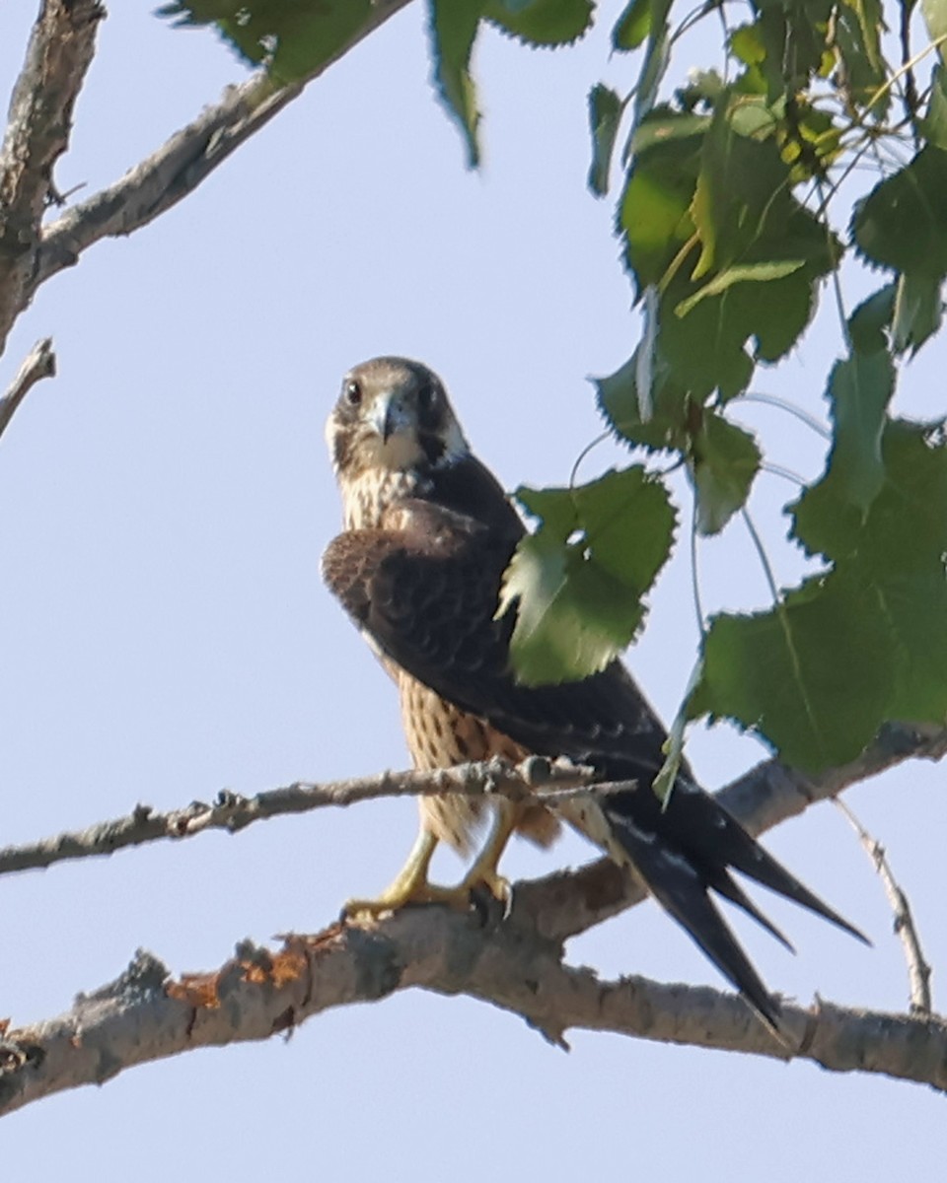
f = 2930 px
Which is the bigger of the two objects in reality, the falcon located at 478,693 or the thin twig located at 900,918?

The falcon.

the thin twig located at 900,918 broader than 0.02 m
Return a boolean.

False

